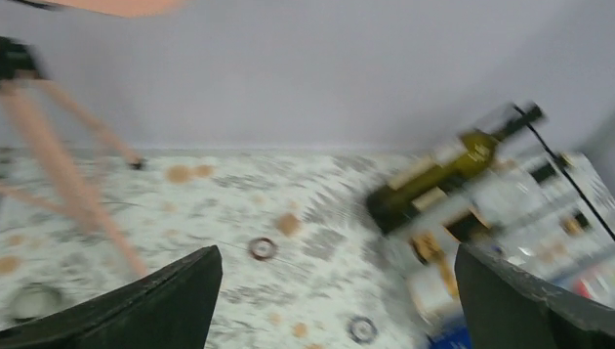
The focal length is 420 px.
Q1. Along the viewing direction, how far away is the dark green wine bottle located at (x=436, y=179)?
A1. 611 millimetres.

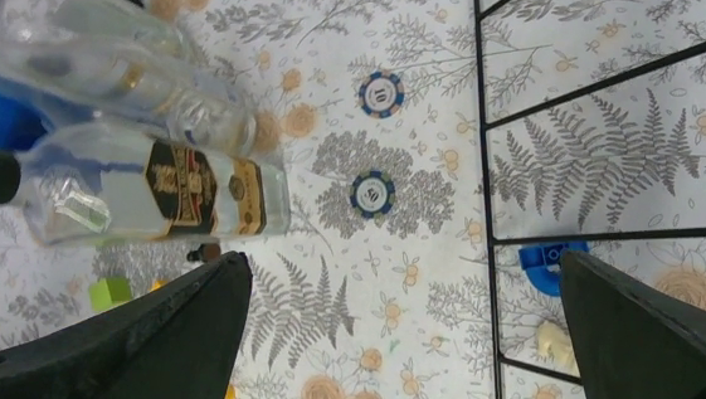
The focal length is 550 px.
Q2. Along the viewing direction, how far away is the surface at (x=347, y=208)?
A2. 462 millimetres.

